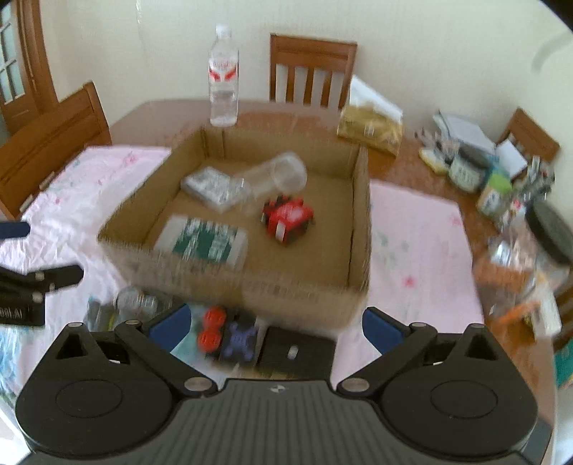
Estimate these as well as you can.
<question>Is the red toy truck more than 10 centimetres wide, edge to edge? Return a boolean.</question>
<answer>False</answer>
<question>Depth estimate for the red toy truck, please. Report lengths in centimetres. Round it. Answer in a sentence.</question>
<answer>The camera is 28 centimetres from the red toy truck.</answer>
